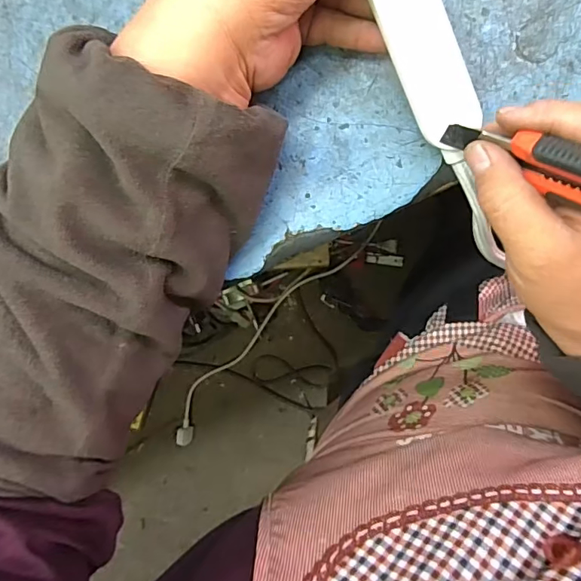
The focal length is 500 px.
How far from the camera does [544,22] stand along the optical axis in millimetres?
256

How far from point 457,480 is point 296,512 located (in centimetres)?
8.1

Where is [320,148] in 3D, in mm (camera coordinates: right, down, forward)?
(19, -85, 283)

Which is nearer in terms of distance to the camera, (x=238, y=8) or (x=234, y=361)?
(x=238, y=8)

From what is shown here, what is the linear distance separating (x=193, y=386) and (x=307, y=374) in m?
0.247

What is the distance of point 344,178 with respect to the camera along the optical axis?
28.3 cm

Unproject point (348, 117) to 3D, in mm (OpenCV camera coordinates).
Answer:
(35, -103, 279)

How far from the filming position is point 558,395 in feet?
1.087

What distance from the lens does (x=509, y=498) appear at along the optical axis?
0.234m

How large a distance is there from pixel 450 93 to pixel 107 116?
16.8 centimetres

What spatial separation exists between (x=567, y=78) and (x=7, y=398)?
32.8cm

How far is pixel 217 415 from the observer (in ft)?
3.888

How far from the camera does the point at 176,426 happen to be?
1.182 meters

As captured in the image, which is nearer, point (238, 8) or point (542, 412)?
point (238, 8)

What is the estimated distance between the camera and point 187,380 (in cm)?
117.4

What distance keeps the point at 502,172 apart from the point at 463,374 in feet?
0.652

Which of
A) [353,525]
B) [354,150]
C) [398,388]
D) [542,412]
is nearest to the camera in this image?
[353,525]

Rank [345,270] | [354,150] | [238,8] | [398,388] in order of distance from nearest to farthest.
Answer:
[238,8] < [354,150] < [398,388] < [345,270]

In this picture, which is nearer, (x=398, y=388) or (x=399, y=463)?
(x=399, y=463)

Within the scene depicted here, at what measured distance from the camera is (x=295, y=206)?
0.289 meters

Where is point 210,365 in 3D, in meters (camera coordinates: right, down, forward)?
(-0.162, 0.146, 1.165)

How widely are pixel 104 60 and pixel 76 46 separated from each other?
0.069 feet

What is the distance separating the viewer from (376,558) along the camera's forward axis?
23.3cm
